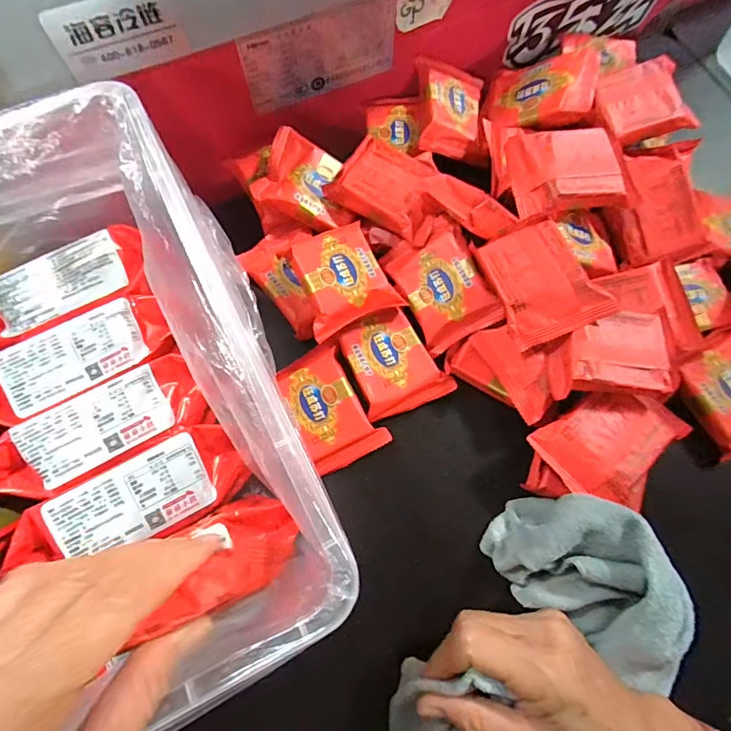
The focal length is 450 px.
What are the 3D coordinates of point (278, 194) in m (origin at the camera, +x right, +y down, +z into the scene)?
(-0.068, -0.134, 0.347)

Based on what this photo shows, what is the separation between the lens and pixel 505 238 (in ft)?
1.025

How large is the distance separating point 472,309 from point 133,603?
263mm

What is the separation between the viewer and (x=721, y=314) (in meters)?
0.335

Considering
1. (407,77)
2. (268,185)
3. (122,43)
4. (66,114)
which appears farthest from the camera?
(407,77)

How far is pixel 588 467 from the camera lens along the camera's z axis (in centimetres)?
28.9

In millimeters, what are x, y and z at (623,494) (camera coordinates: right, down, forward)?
(164, 82, 283)

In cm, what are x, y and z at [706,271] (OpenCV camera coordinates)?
(26.7, -7.4, 34.8)

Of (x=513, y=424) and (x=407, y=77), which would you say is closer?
(x=513, y=424)

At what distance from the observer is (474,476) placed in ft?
1.090

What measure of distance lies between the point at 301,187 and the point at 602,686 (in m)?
0.373

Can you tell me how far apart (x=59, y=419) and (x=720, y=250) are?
1.578 feet

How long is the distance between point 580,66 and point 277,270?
0.919 ft

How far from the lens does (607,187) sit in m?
0.322

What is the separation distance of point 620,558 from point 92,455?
322mm

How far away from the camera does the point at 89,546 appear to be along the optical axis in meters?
0.251

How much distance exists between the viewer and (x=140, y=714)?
14.6cm

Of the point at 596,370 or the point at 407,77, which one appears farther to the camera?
the point at 407,77

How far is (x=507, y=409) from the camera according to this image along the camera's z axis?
1.090 feet

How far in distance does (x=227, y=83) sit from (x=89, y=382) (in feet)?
0.781

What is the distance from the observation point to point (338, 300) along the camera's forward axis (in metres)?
0.319

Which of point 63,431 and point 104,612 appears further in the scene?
point 63,431

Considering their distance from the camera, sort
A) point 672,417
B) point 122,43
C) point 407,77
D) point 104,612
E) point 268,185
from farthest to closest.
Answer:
point 407,77
point 268,185
point 672,417
point 122,43
point 104,612
